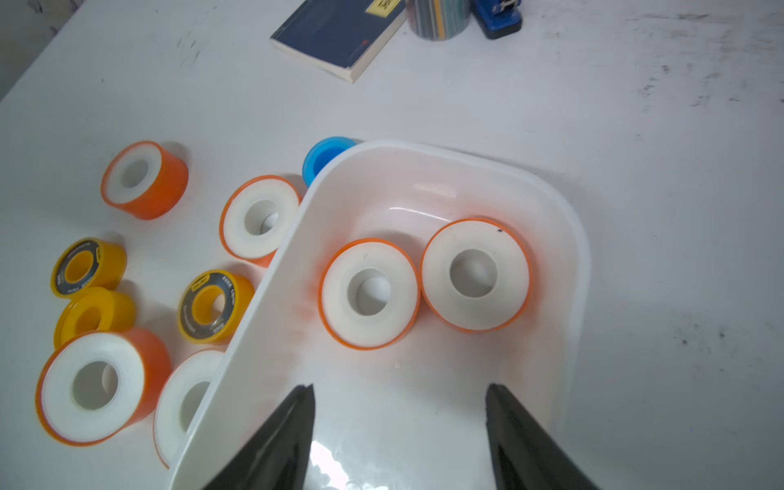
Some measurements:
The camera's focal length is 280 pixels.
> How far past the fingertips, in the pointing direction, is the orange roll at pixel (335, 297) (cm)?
about 9.2 cm
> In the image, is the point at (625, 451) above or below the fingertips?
below
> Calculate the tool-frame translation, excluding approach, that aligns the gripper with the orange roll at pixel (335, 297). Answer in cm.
left by 4.2 cm, then down by 2.8 cm
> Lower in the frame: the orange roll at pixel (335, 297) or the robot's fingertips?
the robot's fingertips
